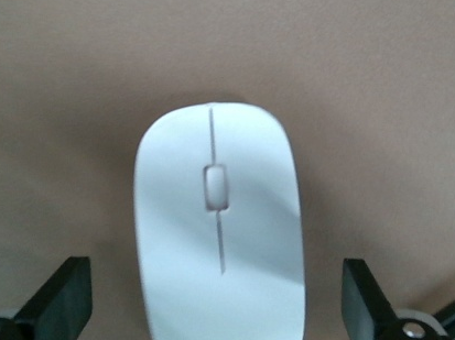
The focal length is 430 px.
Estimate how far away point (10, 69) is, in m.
0.157
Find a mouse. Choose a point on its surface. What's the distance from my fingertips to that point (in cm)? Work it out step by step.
Where the fingertips would meet: at (217, 268), depth ~ 16.4 cm
Mouse: at (215, 178), depth ~ 15.3 cm
Ahead = object depth - fingertip depth = 15.3 - 16.4 = -1.1 cm
Right of the fingertips ~ 0.0 cm
Down from the fingertips ~ -3.7 cm
Total distance = sqrt(ahead**2 + right**2 + down**2) = sqrt((-1.1)**2 + 0.0**2 + (-3.7)**2) = 3.9 cm
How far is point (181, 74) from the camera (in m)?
0.161
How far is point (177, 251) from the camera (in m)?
0.154
